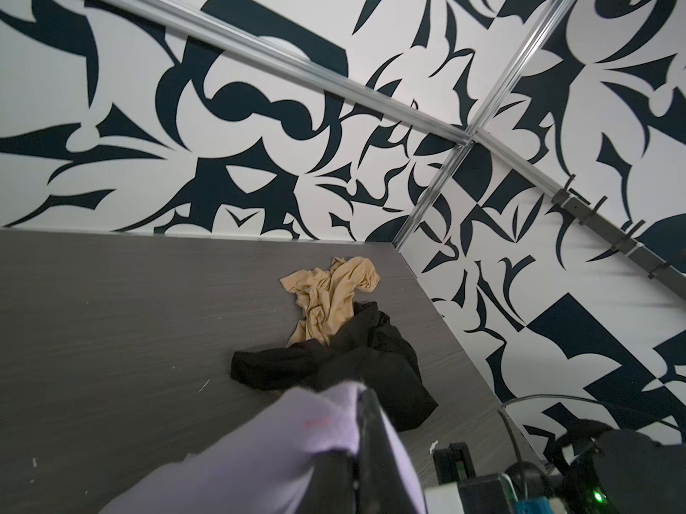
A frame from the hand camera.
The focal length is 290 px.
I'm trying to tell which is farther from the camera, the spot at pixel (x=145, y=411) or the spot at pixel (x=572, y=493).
the spot at pixel (x=145, y=411)
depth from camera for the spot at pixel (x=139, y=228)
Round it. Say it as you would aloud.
twenty-five inches
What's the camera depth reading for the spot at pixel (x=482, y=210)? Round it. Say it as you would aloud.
thirty-three inches
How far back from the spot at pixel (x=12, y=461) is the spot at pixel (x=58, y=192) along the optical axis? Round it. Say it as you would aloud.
seven inches
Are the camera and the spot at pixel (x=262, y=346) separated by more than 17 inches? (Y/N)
Y
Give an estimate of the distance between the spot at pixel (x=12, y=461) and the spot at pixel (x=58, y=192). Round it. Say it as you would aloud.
sixteen inches
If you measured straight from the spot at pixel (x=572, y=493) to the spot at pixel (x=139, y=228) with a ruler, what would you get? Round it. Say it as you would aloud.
thirty-one inches
